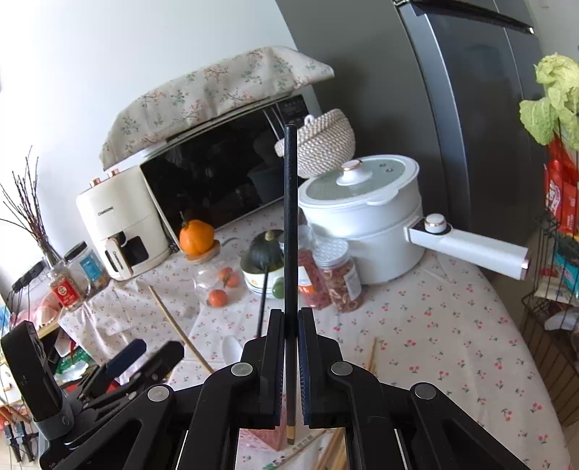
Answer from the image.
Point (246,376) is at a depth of 0.07 metres.
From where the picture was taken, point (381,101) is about 0.62 metres away.
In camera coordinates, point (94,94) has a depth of 0.67 metres.
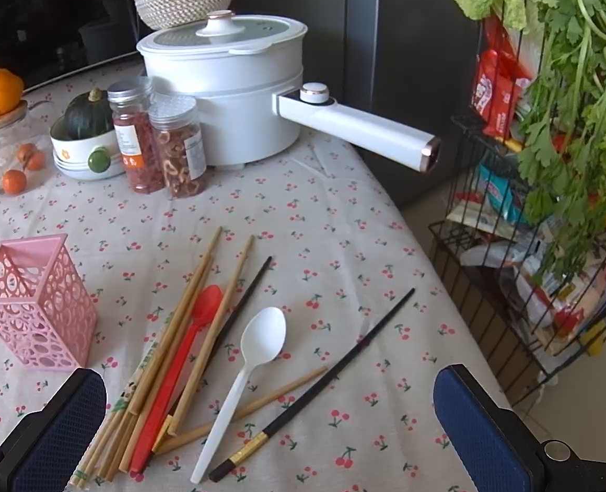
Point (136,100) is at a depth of 0.41 metres.
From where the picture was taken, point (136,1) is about 0.49 metres away.
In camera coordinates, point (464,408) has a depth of 0.09 metres.
